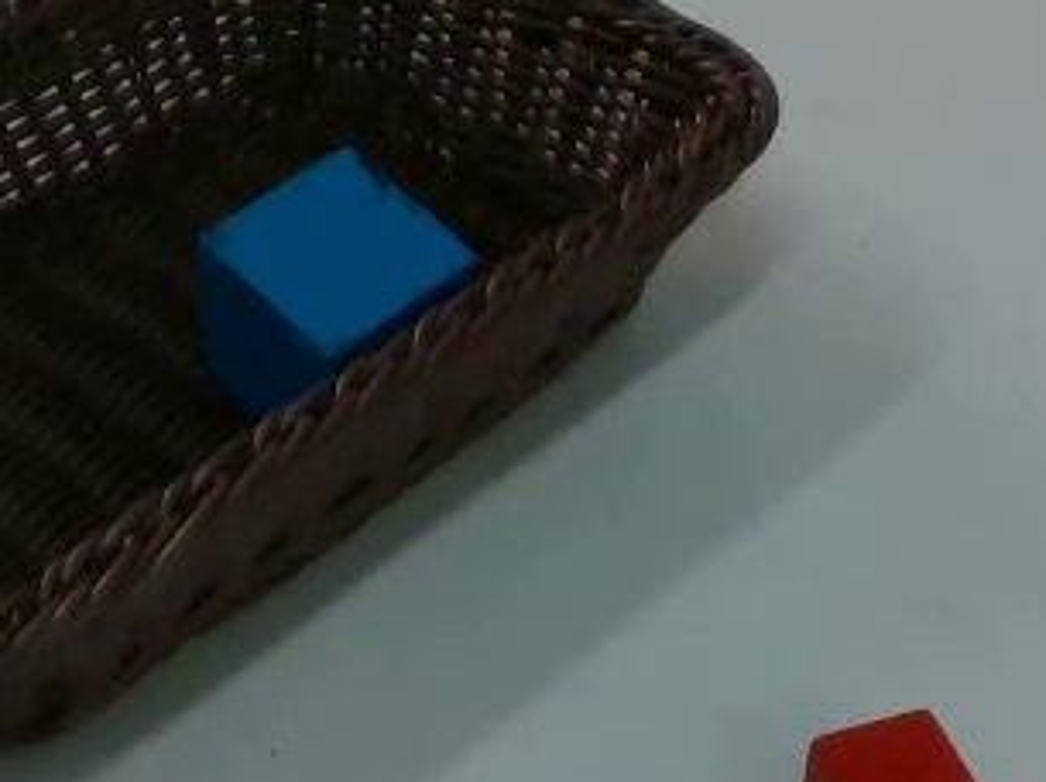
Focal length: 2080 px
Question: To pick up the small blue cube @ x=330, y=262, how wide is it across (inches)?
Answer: 2.6 inches

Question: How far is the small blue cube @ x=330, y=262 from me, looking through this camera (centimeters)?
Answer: 49.8 centimeters

